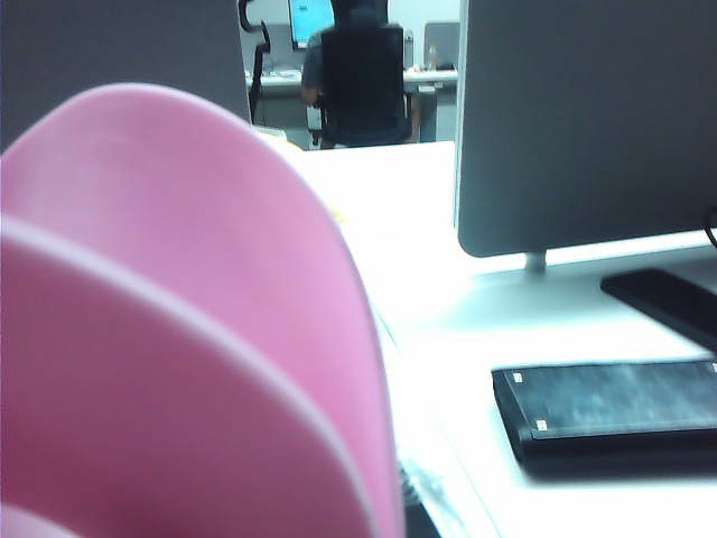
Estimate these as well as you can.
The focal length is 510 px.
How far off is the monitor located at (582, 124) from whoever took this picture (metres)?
Roughly 0.511 meters
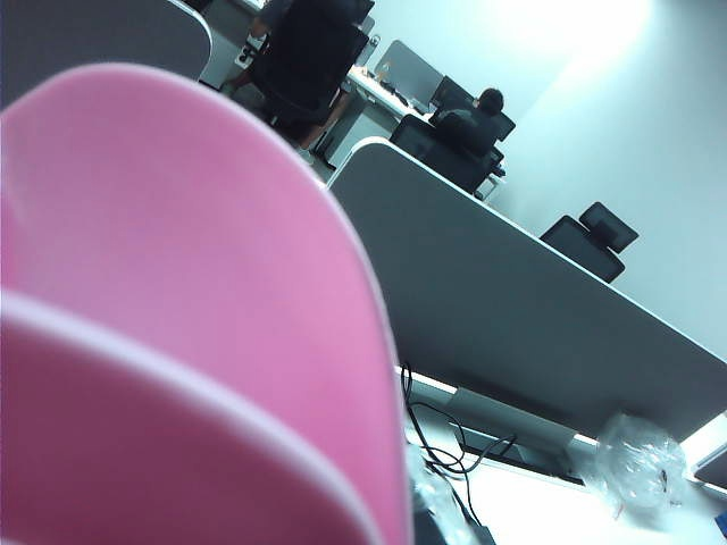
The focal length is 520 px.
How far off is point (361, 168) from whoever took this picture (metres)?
Roughly 0.669 meters
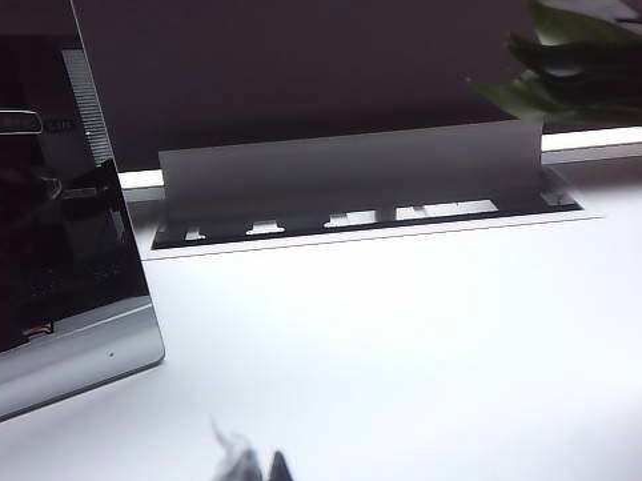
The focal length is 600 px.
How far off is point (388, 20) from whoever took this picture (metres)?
Roughly 0.549 meters
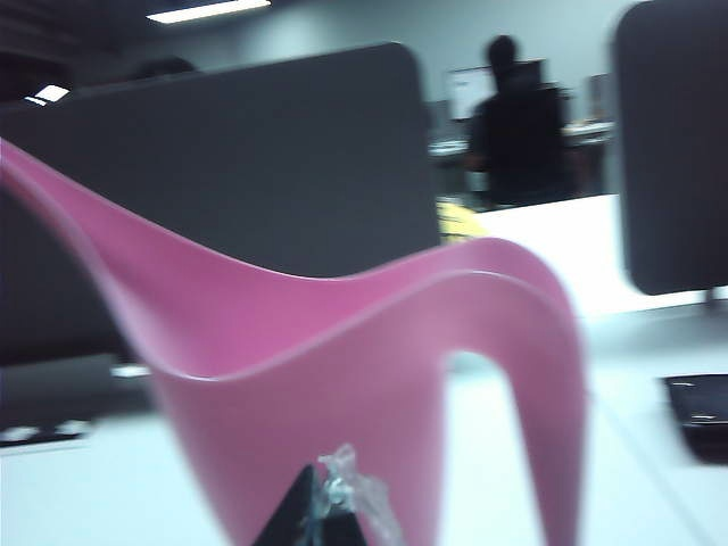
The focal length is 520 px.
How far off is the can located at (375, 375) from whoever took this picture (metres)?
Roughly 0.196 meters
